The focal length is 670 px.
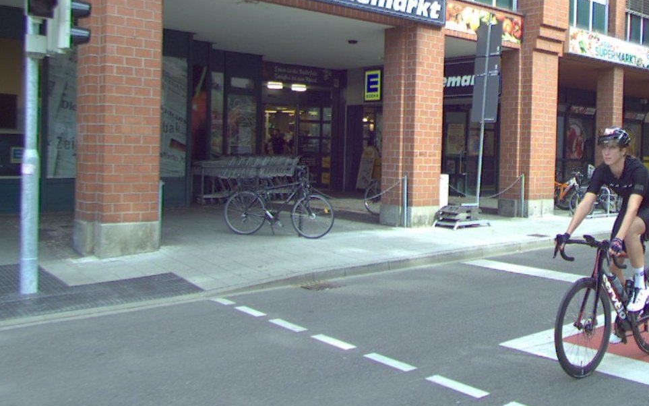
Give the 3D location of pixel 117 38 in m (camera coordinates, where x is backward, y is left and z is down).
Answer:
(-8.82, 2.69, -2.08)

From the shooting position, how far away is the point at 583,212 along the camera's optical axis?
4856mm

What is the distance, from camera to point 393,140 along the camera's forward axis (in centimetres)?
1252

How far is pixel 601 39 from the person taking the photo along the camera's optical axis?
52.6 feet

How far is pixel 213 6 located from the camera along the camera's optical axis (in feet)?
37.3

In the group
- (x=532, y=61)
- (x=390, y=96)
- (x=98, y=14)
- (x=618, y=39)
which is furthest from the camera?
(x=618, y=39)

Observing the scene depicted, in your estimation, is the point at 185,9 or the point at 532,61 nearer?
the point at 185,9

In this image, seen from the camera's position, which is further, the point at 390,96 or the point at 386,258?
the point at 390,96

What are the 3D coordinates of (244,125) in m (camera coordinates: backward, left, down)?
(-17.03, 2.01, -1.90)

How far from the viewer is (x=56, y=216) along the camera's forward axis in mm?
11858

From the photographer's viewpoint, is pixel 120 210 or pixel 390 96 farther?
pixel 390 96

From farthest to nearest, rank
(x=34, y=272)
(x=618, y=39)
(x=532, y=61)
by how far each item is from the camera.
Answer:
(x=618, y=39) > (x=532, y=61) > (x=34, y=272)

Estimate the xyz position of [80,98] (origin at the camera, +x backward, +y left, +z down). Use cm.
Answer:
(-919, 327, -137)

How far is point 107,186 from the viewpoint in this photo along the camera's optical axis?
8900mm

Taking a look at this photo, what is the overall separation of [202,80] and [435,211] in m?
6.17

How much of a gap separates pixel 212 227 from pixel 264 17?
12.6 ft

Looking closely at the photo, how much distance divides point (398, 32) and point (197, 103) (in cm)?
520

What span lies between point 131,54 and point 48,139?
434 centimetres

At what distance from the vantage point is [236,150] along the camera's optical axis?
16.9m

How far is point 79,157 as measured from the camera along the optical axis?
364 inches

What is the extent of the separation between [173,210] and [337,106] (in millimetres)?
8135

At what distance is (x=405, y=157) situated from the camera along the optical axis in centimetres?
1245

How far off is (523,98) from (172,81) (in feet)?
24.8
